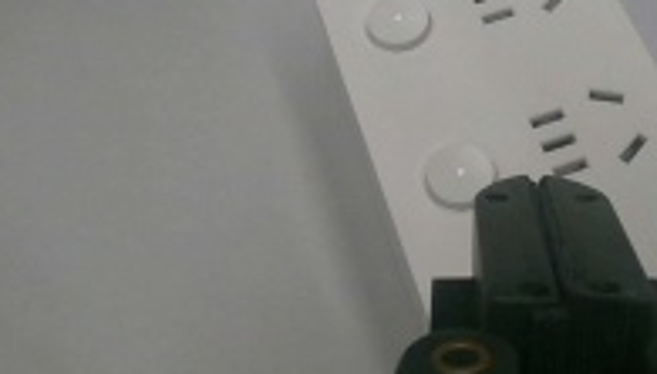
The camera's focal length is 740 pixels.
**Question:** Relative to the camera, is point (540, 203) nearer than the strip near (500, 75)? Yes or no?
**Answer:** Yes.

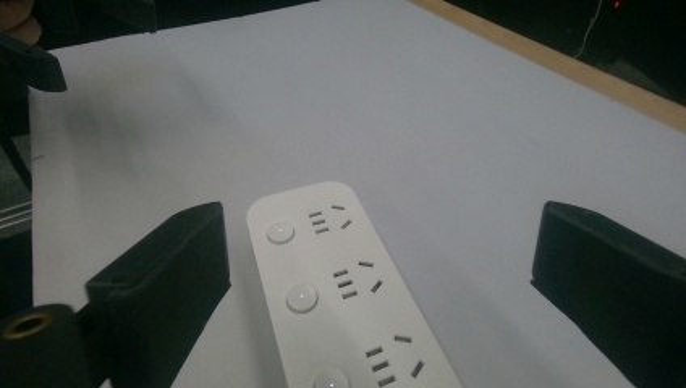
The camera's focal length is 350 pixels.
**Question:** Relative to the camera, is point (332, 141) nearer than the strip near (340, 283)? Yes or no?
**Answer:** No.

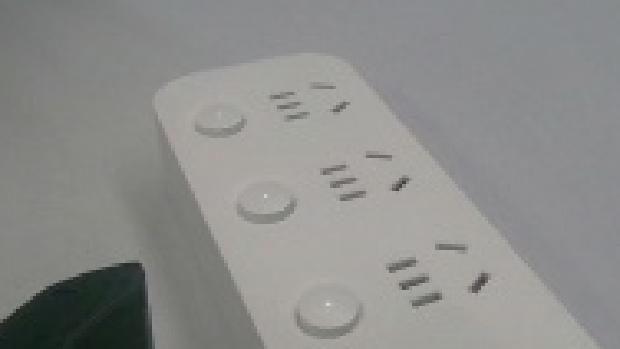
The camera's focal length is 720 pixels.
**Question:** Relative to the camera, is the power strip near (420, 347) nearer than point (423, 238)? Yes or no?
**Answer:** Yes.

